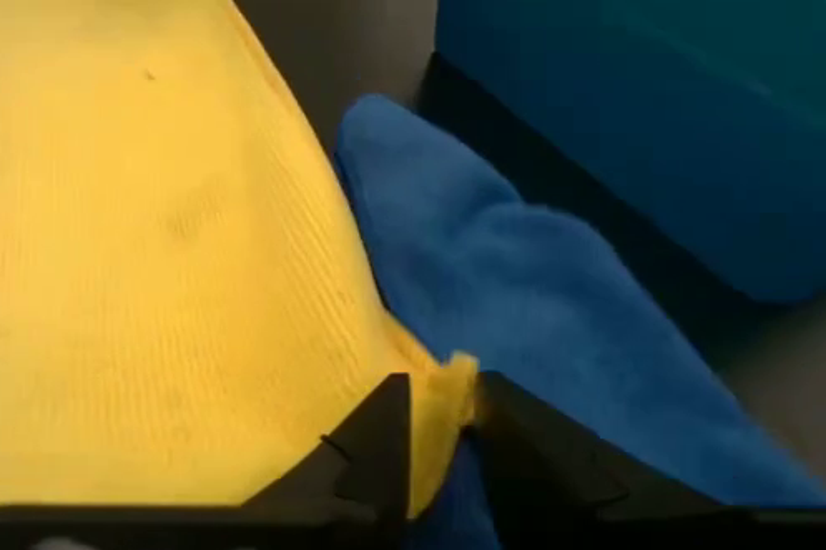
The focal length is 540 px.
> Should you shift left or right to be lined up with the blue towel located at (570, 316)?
right
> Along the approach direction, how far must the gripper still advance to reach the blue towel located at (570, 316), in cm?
4.6 cm
